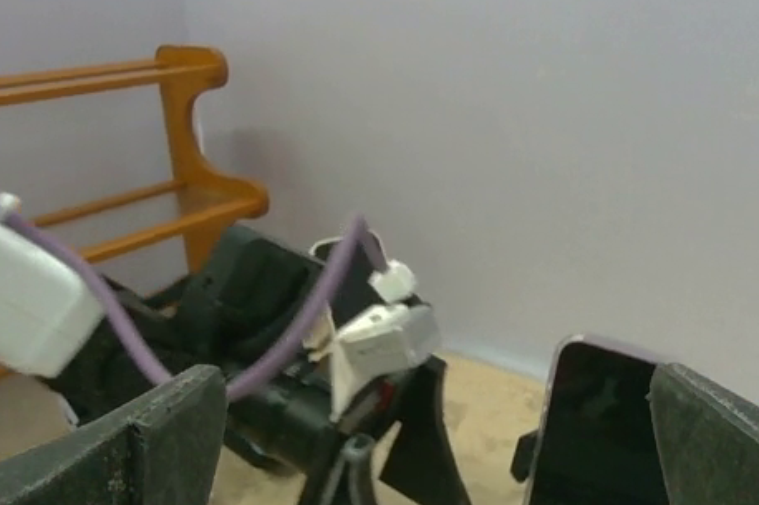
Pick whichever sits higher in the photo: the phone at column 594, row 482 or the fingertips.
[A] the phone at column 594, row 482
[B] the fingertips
B
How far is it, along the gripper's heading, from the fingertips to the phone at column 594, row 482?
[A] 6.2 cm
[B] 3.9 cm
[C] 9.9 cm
C
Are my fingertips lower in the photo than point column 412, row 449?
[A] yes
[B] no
B
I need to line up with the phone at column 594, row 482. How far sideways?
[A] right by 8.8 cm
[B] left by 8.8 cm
A
